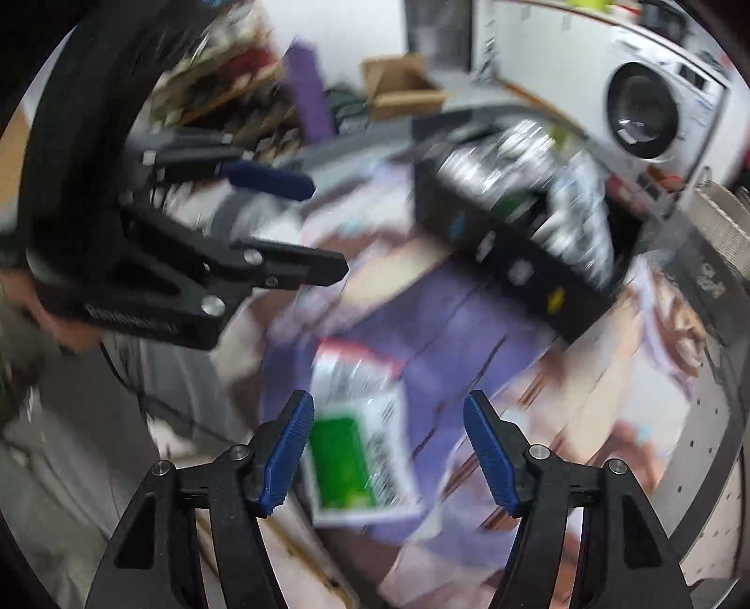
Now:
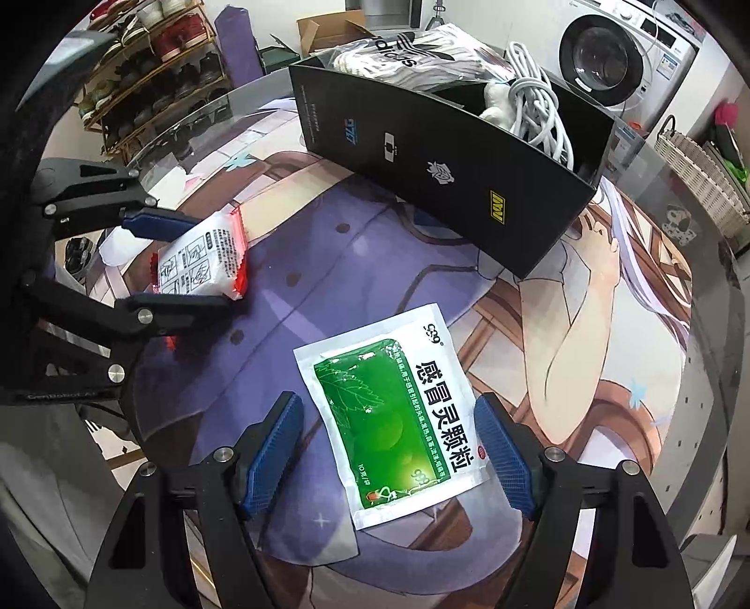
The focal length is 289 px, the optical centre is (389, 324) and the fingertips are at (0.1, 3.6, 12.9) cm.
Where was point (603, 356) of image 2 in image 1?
[620, 404]
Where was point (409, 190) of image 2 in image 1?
[497, 273]
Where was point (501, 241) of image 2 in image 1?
[558, 319]
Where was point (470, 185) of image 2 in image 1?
[536, 286]
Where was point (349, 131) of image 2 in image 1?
[452, 227]
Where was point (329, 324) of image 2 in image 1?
[437, 375]
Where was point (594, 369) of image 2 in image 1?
[611, 413]
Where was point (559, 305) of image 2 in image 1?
[590, 366]
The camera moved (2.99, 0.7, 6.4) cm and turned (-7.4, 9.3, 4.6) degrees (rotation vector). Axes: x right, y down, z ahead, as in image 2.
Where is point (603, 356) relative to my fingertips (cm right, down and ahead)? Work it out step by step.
Same point in image 1: (620, 404)
Lens distortion: too large to triangulate
Depth: about 13.0 cm
Right of the camera: about 12.2 cm
Down from the camera: about 1.8 cm
From the fingertips = (right, down, depth) - fingertips = (12.2, 1.8, 13.0) - (0.1, 3.6, 12.9) = (12.1, -1.8, 0.1) cm
Between the fingers? no
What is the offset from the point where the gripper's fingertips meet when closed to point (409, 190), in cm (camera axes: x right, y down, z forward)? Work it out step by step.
Same point in image 1: (497, 273)
Lens distortion: too large to triangulate
Depth: about 14.7 cm
Right of the camera: about 1.1 cm
Down from the camera: about -7.4 cm
From the fingertips = (right, down, depth) - fingertips = (1.1, -7.4, 14.7) - (0.1, 3.6, 12.9) = (1.0, -11.0, 1.8) cm
Between the fingers? no
